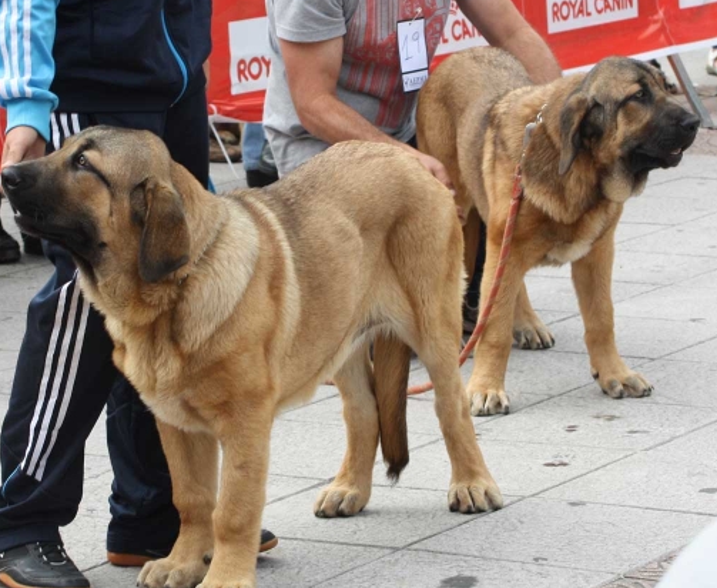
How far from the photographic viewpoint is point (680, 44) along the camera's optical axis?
2005 cm

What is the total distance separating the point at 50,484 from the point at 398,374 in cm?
146

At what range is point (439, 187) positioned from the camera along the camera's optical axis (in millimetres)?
7742

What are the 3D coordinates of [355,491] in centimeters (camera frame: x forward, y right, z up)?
(782, -1, -65)

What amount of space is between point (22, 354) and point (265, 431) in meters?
0.84

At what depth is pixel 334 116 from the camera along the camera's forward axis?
931 cm

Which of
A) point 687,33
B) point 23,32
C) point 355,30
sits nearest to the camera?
point 23,32

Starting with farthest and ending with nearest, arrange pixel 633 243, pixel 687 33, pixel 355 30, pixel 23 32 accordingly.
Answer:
pixel 687 33
pixel 633 243
pixel 355 30
pixel 23 32

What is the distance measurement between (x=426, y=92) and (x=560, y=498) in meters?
4.03

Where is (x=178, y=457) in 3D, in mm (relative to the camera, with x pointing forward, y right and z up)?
(6855, -516, -469)

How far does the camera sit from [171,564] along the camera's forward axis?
693 centimetres

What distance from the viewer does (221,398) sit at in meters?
6.42

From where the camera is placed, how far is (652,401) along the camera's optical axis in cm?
982

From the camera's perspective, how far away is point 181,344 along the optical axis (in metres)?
6.32

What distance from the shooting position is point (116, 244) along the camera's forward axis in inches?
245

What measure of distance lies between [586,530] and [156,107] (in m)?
1.85

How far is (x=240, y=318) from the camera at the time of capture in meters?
6.44

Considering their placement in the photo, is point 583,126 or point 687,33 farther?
point 687,33

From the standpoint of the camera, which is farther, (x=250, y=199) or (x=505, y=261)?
(x=505, y=261)

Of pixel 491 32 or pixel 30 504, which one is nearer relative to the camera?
pixel 30 504

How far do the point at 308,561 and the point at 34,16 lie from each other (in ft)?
6.22

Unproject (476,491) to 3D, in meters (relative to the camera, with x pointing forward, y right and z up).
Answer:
(7.78, 0.39, -0.64)

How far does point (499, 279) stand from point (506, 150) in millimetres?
627
